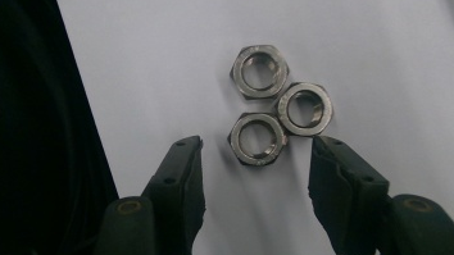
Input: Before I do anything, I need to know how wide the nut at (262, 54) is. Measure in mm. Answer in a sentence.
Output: That'd be about 21 mm.
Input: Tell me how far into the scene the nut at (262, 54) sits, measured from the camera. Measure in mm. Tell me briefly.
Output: About 110 mm.
